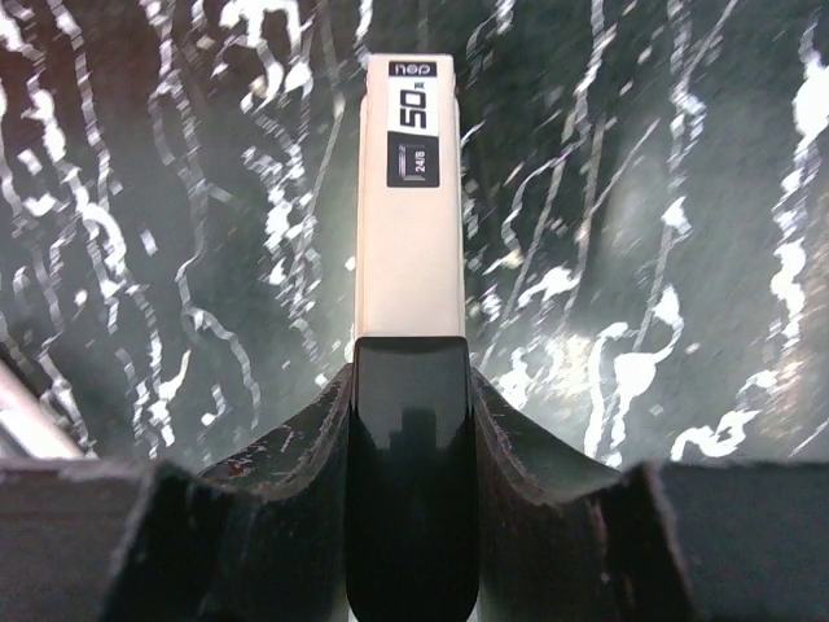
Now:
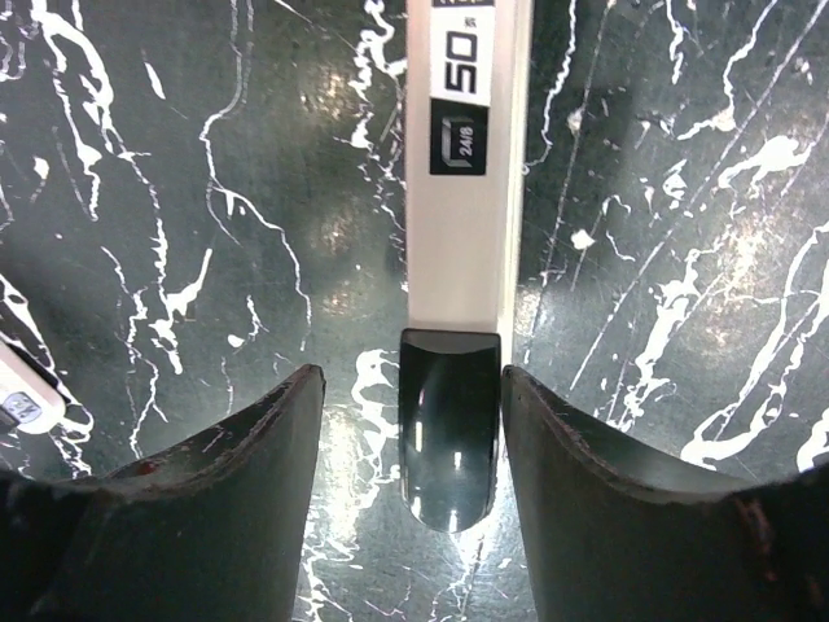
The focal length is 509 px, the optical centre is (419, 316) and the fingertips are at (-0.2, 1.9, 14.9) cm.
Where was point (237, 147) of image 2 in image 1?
[201, 282]
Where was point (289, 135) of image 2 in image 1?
[233, 273]
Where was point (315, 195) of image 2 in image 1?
[253, 312]
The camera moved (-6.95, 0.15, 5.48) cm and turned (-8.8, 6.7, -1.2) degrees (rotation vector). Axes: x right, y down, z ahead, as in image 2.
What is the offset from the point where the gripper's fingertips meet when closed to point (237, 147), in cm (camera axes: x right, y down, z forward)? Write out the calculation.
Match in image 1: (201, 282)
Lens distortion: small
Without the rotation = (201, 282) rotated by (8.8, -6.7, 1.2) degrees = (122, 192)
Shift in x = 122 - 237 = -115 px
Pixels from centre = 122 - 419 = -297 px
Depth = (focal length · move right - pixels from centre · move ahead) / shift = (509 · (-6.95) - (-297) · 5.48) / (-115) = (-3537.55 - (-1627.56)) / (-115) = -1909.99 / (-115) = 16.6 cm
Right of the camera = (x - centre x) · depth / focal length = (237 - 419) · 16.6 / 509 = -5.9 cm
Down from the camera = (y - centre y) · depth / focal length = (147 - 316) · 16.6 / 509 = -5.5 cm
Offset = (right, down, depth) - fingertips = (-5.9, -5.5, 16.6) - (-0.2, 1.9, 14.9) = (-5.7, -7.4, 1.7) cm
Between the fingers? no
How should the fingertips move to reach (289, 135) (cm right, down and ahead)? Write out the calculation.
Match in image 1: (233, 273)
Lens distortion: small
Without the rotation = (233, 273) rotated by (8.8, -6.7, 1.2) degrees = (158, 183)
Shift in x = 158 - 289 = -131 px
Pixels from centre = 158 - 419 = -261 px
Depth = (focal length · move right - pixels from centre · move ahead) / shift = (509 · (-6.95) - (-261) · 5.48) / (-131) = (-3537.55 - (-1430.28)) / (-131) = -2107.27 / (-131) = 16.1 cm
Right of the camera = (x - centre x) · depth / focal length = (289 - 419) · 16.1 / 509 = -4.1 cm
Down from the camera = (y - centre y) · depth / focal length = (135 - 316) · 16.1 / 509 = -5.7 cm
Offset = (right, down, depth) - fingertips = (-4.1, -5.7, 16.1) - (-0.2, 1.9, 14.9) = (-3.9, -7.6, 1.2) cm
Between the fingers? no
